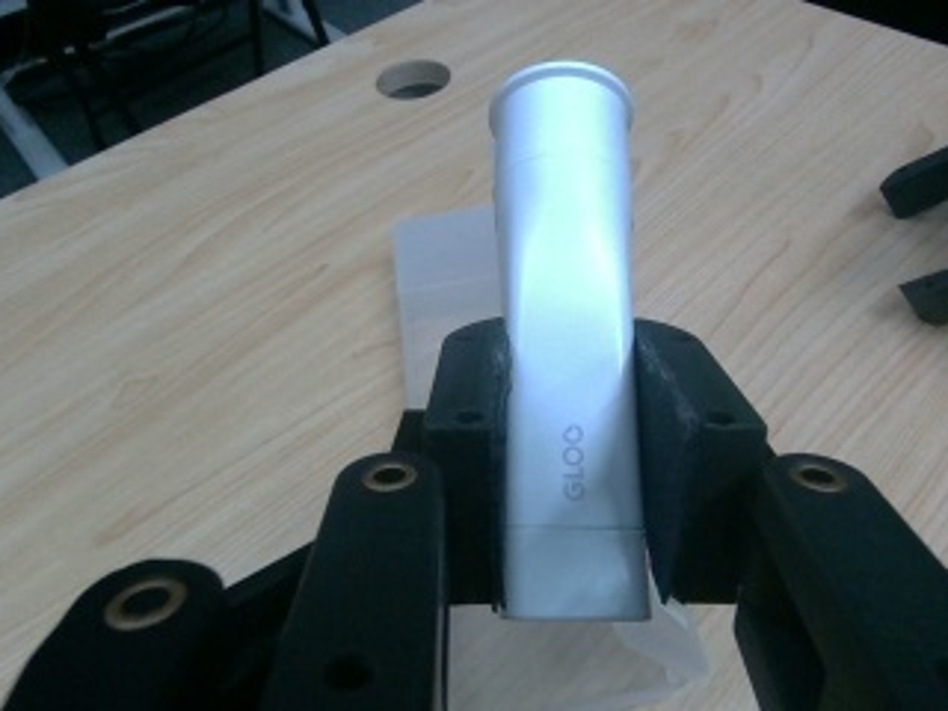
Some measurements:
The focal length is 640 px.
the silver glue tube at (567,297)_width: 0.019 meters
